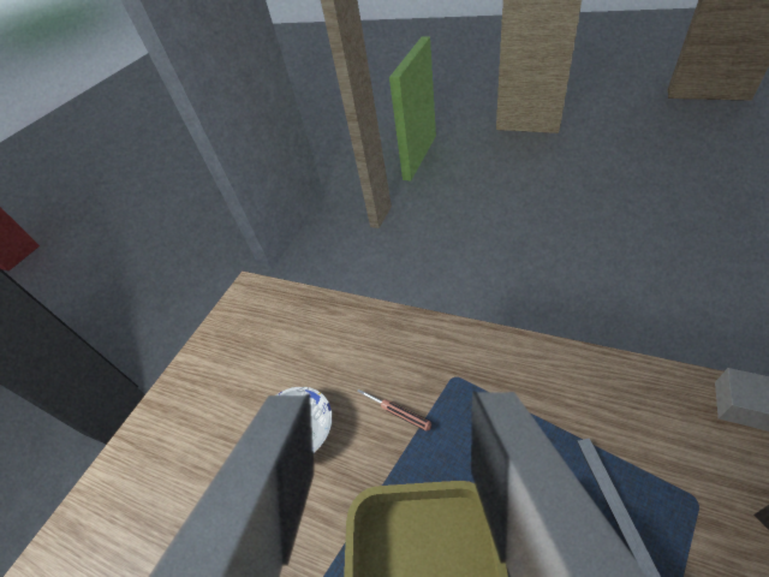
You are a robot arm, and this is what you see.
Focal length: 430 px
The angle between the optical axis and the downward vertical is 42°.
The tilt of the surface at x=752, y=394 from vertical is 90°.
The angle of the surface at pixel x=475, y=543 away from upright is 90°.
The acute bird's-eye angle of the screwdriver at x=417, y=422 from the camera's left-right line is 32°.
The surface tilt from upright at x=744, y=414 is 2°.
